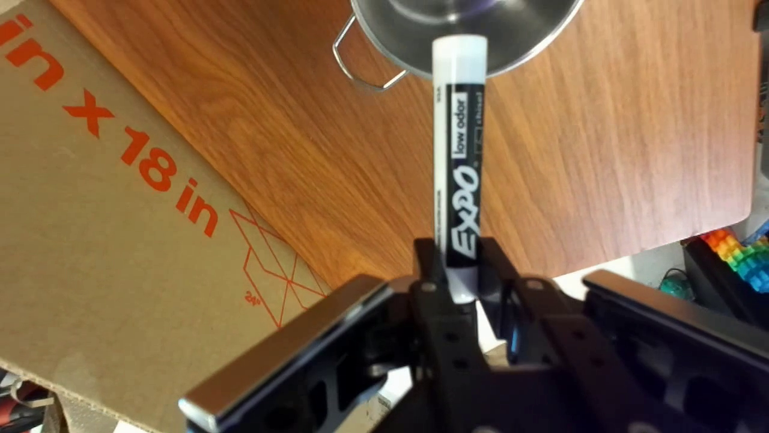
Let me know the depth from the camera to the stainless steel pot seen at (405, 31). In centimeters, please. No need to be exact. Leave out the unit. 22
